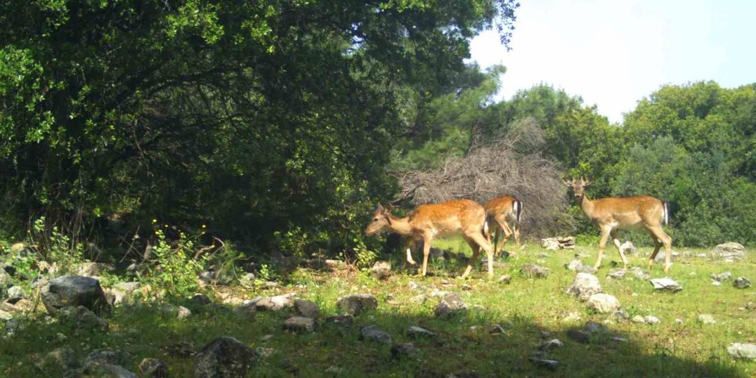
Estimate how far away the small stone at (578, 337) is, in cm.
957.8
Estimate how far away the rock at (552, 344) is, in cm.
905.5
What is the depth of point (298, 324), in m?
9.195
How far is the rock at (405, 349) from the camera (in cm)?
828.1
